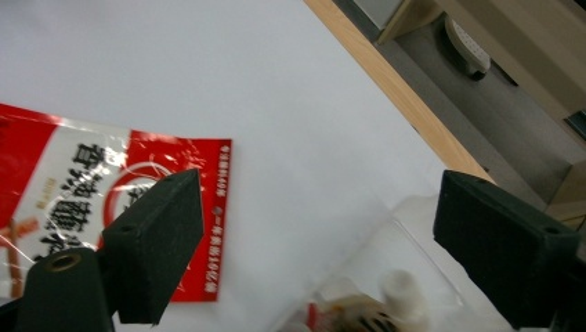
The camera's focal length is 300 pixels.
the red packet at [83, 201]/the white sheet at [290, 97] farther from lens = the white sheet
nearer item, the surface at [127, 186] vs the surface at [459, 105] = the surface at [127, 186]
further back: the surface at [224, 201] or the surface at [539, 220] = the surface at [224, 201]
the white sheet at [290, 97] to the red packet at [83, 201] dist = 25.0 cm
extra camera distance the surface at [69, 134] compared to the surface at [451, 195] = 18.4 cm
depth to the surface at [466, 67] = 172.7 cm
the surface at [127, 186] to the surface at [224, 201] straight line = 8.8 cm
